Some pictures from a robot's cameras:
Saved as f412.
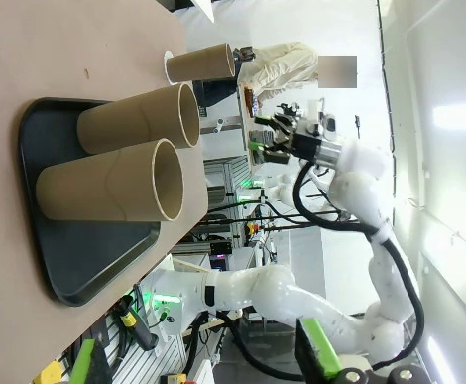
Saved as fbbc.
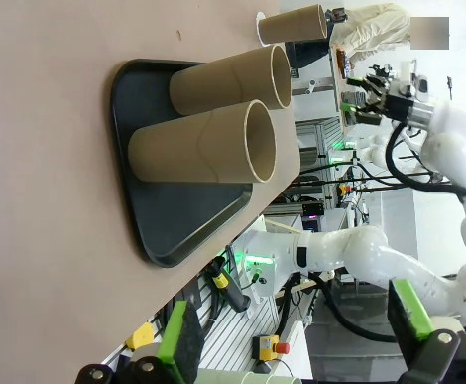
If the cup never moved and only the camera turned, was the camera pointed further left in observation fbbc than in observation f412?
Yes.

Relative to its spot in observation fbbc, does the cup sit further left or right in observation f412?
Left.

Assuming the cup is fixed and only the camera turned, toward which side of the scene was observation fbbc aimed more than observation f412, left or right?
Left.

